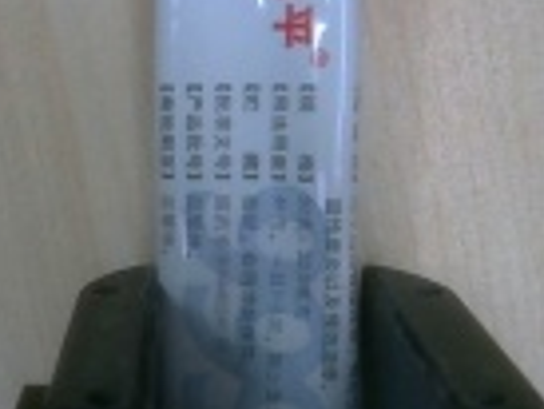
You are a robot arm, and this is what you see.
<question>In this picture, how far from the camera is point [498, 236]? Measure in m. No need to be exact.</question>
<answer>Around 0.11 meters.</answer>
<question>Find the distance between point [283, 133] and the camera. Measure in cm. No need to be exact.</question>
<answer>Looks like 8 centimeters.</answer>
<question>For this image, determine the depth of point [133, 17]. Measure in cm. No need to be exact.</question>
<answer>Roughly 10 centimeters from the viewpoint.</answer>
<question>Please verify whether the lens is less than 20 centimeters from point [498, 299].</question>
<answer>yes</answer>
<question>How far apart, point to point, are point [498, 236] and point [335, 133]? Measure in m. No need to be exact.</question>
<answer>Around 0.04 meters, point to point.</answer>
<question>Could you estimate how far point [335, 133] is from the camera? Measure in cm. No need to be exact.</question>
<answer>Roughly 8 centimeters.</answer>
